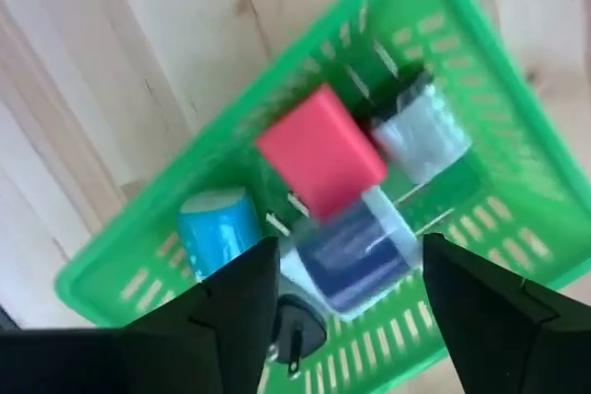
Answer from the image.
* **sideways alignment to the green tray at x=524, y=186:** 62 mm right
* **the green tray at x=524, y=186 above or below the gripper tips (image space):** above
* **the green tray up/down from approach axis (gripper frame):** 13 mm up
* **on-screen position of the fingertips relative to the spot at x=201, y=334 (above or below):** above
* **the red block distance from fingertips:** 36 mm
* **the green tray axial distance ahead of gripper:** 26 mm
